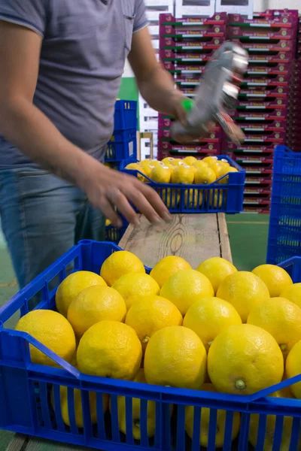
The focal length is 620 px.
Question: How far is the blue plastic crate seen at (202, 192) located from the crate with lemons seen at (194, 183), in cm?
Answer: ~5 centimeters

